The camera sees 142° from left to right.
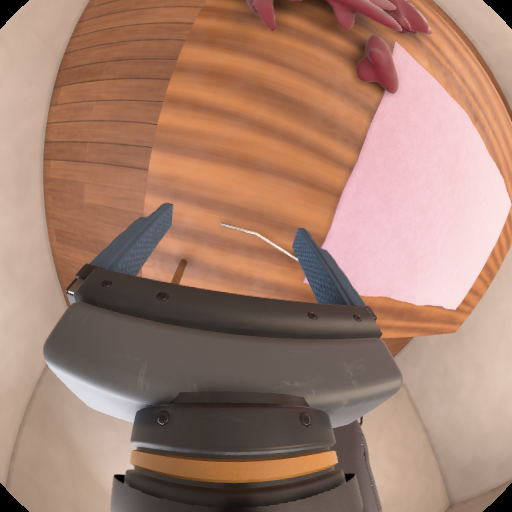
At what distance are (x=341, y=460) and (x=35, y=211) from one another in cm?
199.0

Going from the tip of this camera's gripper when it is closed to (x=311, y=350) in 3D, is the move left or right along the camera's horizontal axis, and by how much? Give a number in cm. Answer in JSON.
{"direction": "right", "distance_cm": 4.0}

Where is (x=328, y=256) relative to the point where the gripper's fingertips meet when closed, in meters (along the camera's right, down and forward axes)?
(0.081, 0.031, -0.043)

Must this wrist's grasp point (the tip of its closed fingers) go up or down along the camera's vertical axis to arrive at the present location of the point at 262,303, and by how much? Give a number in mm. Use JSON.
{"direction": "down", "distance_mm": 49}

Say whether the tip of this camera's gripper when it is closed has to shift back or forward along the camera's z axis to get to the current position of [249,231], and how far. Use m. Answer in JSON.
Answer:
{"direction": "forward", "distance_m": 0.189}

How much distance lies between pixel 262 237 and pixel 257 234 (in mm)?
12

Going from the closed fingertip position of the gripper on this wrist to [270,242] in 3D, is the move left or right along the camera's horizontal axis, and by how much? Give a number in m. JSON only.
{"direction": "right", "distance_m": 0.050}

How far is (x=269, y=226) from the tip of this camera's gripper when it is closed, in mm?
200

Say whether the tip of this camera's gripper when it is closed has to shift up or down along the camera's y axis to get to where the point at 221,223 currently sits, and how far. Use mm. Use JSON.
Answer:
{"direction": "up", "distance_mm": 30}

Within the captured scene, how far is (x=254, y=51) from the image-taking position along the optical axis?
227 millimetres

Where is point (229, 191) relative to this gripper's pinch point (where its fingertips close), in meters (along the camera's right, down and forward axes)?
(-0.026, -0.085, 0.152)

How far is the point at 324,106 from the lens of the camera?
0.935 ft

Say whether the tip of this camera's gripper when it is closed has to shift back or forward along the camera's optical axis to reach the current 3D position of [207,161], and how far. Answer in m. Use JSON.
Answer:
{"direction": "forward", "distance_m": 0.121}

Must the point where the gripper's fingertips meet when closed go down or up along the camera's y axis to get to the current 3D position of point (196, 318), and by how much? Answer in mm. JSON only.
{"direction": "down", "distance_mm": 51}

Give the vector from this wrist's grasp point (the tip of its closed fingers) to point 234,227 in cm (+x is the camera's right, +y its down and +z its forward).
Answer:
(-2.0, -2.3, 18.2)

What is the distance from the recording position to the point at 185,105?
0.270 m

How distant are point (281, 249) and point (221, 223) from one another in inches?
5.19

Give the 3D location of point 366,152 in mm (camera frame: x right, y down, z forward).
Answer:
(215, -202, 327)

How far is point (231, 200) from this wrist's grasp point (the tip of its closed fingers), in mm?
177

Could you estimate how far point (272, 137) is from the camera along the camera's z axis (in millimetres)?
313
